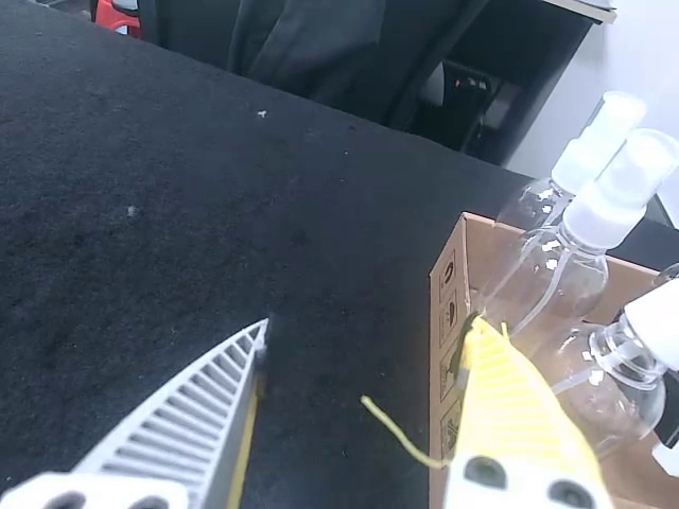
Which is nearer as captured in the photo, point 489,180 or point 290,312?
point 290,312

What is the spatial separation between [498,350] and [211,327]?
16.9cm

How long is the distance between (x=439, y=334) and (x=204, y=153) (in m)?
0.213

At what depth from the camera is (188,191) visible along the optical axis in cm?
32.1

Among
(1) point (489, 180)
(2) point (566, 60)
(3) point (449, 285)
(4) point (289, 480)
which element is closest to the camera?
(4) point (289, 480)

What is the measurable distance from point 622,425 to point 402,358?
118mm

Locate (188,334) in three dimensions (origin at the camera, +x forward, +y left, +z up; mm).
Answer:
(242, 70, -43)

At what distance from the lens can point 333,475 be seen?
20.9cm

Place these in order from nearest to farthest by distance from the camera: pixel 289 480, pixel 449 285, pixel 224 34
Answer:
pixel 289 480 → pixel 449 285 → pixel 224 34

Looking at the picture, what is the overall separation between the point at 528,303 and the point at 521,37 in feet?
5.101

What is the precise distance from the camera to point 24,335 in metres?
0.223

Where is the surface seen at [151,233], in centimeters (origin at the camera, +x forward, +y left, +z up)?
(28.6, 10.4, 0.9)

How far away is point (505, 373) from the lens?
10.5 cm

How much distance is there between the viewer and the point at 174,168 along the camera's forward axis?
33.4 cm

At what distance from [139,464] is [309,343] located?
7.17 inches

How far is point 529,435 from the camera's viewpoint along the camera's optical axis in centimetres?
8.8

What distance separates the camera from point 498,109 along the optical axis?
1700 mm

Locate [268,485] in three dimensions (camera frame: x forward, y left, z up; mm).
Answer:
(200, 24, -97)

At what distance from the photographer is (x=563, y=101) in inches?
67.35

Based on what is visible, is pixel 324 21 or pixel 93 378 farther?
pixel 324 21

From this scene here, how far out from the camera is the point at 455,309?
0.244 metres

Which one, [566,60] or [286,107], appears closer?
[286,107]

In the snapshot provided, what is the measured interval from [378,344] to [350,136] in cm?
21.5
